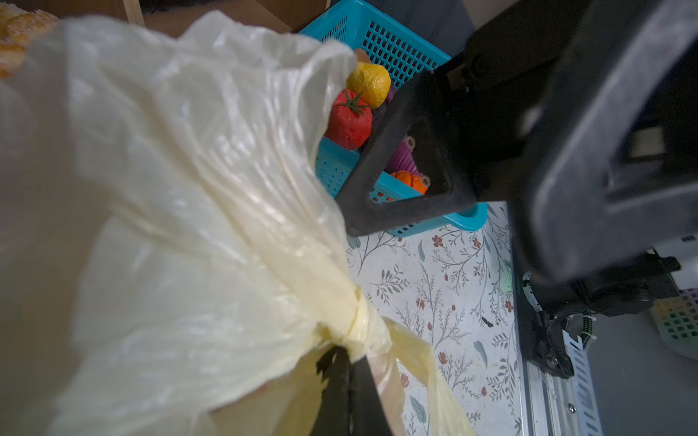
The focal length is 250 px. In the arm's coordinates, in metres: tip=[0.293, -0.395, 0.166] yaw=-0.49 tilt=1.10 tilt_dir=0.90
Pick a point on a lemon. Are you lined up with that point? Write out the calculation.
Lemon: pixel (370, 83)
Spot straight below the gripper: (287, 383)
Offset right in the image: about 0.056 m
Offset up in the image: about 0.324 m
Image right, in the arm's axes = (cos(yaw), sin(yaw)) = (cos(-0.49), sin(-0.49)) = (0.882, -0.471)
Image up, in the arm's axes = (-sin(yaw), cos(yaw)) = (0.471, 0.882)
Move = offset right * image right + offset up * image up = 0.056 * (0.882, -0.471) + 0.324 * (0.471, 0.882) = (0.202, 0.259) m
New position = tip + move = (0.293, -0.395) + (0.202, 0.259) = (0.495, -0.136) m
Length of the move = sqrt(0.202^2 + 0.259^2) = 0.328 m
Lined up (within 0.02 m)? 0.328 >= 0.02, so no
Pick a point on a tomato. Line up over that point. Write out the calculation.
Tomato: pixel (349, 121)
Spot straight below the gripper: (287, 383)
Offset right in the image: about 0.033 m
Offset up in the image: about 0.265 m
Image right, in the arm's axes = (cos(yaw), sin(yaw)) = (cos(-0.49), sin(-0.49)) = (0.882, -0.471)
Image up, in the arm's axes = (-sin(yaw), cos(yaw)) = (0.471, 0.882)
Move = offset right * image right + offset up * image up = 0.033 * (0.882, -0.471) + 0.265 * (0.471, 0.882) = (0.154, 0.218) m
New position = tip + move = (0.293, -0.395) + (0.154, 0.218) = (0.447, -0.177) m
Length of the move = sqrt(0.154^2 + 0.218^2) = 0.267 m
Lined up already (within 0.02 m)? 0.267 >= 0.02, so no
